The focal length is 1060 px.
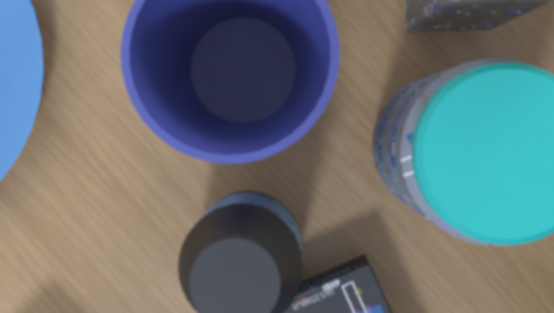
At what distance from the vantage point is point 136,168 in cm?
47.4

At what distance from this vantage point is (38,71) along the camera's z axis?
1.486 ft

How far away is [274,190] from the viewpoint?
473 mm

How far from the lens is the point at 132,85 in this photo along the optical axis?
0.360 metres

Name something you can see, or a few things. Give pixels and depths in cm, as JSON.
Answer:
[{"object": "bottle", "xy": [243, 262], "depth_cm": 35.0}]
